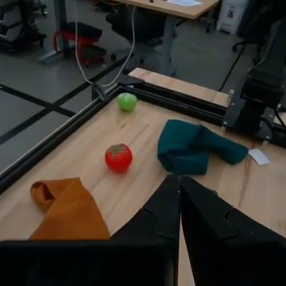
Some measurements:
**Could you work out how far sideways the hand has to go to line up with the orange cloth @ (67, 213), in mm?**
left 143mm

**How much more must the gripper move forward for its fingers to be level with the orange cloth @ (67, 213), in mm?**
224mm

